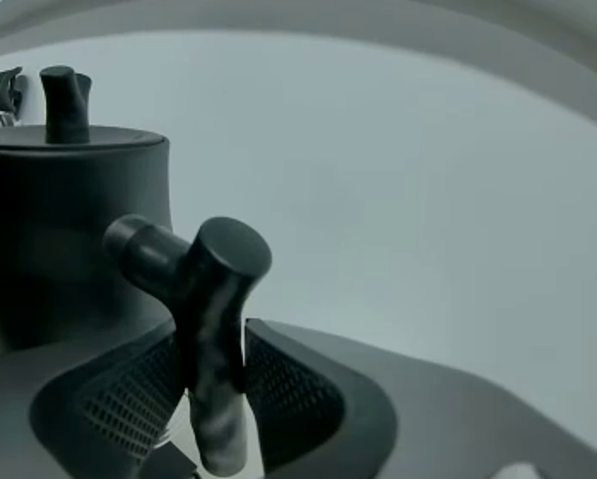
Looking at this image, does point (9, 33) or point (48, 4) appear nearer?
point (48, 4)

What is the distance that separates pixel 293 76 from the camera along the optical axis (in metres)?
0.391

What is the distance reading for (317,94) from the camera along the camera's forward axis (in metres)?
0.395

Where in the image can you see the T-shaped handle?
(197, 266)

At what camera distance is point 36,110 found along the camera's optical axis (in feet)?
1.622

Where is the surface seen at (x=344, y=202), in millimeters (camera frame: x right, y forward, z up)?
(77, 436, 59)

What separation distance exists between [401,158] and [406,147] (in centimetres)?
1.8

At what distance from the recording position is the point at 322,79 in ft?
1.268

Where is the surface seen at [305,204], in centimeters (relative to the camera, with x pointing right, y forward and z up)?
(1.3, 44.7, 5.9)

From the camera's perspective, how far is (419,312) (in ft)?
1.522

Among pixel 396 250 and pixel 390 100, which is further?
pixel 396 250

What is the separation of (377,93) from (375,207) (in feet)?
0.604

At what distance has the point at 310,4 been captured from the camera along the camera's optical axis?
351 mm

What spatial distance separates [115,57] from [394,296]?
0.798 meters

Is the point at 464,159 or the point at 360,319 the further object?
the point at 360,319

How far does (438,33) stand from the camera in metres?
0.339

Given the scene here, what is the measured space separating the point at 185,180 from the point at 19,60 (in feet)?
3.171

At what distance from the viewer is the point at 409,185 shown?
413 mm
